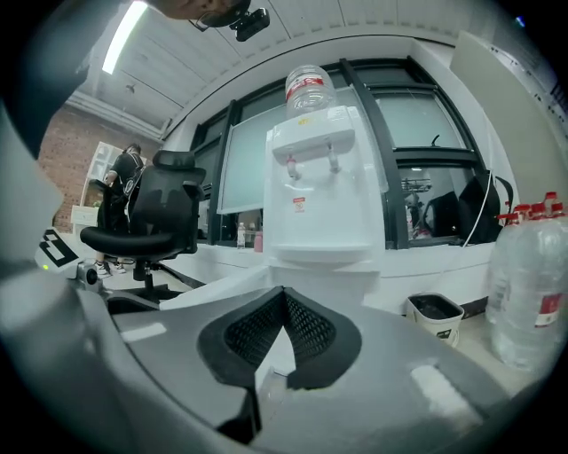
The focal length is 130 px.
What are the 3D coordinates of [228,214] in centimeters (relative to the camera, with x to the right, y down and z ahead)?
(-61.7, -9.3, 142.0)

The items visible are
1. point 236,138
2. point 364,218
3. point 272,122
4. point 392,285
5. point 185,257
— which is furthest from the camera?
point 236,138

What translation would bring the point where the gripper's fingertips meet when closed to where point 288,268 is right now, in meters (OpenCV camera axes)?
(0.018, 0.061, 0.216)

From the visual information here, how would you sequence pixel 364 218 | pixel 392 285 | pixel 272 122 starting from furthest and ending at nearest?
1. pixel 272 122
2. pixel 392 285
3. pixel 364 218

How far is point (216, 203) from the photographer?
1380mm

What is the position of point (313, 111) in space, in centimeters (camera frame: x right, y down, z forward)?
(10.6, -40.1, 39.6)

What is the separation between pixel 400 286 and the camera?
1.526 feet

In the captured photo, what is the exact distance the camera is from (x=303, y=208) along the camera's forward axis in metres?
0.353

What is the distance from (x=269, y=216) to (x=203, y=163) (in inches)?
80.04

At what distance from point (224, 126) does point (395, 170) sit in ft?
6.479

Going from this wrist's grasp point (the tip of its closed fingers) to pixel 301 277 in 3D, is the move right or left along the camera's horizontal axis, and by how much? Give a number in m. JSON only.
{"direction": "right", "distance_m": 0.052}

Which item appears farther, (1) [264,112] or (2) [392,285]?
(1) [264,112]

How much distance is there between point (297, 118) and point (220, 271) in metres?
0.991

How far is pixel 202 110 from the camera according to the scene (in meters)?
1.666

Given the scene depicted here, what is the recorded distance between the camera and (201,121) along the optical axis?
6.192 feet

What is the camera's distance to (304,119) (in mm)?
340

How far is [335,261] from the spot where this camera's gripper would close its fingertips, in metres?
0.199

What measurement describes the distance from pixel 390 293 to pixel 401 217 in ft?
1.563

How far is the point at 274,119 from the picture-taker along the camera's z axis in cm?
127.0

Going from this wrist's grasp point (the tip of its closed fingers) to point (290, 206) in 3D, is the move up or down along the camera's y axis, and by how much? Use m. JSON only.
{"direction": "up", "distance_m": 0.099}

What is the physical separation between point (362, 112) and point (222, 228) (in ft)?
5.929

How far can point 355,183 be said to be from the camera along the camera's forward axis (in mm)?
297

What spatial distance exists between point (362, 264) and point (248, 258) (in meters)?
0.674

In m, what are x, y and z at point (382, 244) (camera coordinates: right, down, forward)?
(0.203, 0.045, 0.238)

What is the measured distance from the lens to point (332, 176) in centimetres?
32.7

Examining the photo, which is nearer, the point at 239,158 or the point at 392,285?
the point at 392,285

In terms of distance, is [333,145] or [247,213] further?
[247,213]
